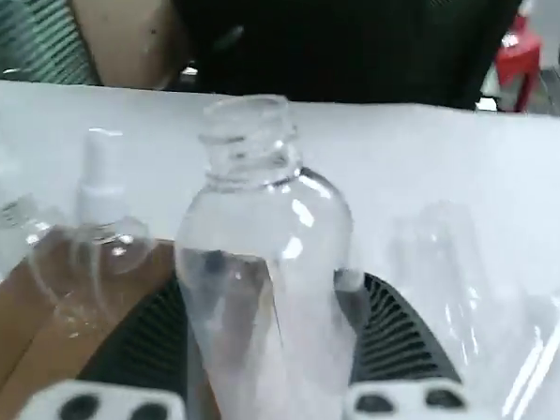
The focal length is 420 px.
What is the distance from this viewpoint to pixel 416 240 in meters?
0.320

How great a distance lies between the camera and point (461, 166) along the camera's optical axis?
14.48 inches

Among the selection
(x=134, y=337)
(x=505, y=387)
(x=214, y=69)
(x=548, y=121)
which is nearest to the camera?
(x=134, y=337)

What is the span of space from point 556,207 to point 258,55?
344 mm

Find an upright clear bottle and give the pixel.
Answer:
(264, 261)

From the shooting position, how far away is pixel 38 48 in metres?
0.857

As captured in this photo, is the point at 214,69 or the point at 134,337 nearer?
the point at 134,337

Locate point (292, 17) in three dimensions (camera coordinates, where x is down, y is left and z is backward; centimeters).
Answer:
(-20.3, -1.3, -44.5)

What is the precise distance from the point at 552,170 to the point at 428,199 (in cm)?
11.0

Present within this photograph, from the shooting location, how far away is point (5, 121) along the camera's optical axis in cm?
48.2

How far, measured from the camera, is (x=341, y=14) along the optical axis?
1.403 ft

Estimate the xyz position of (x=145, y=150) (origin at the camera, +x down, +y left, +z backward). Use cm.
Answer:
(-5.9, 13.3, -42.1)

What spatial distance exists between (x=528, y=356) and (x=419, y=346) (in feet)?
0.691

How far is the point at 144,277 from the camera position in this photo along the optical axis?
0.900ft

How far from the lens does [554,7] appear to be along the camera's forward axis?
5.568 ft

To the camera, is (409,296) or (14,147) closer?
(409,296)

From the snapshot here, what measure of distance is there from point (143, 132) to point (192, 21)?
16.3 cm

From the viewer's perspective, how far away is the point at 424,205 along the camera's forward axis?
34.2 centimetres
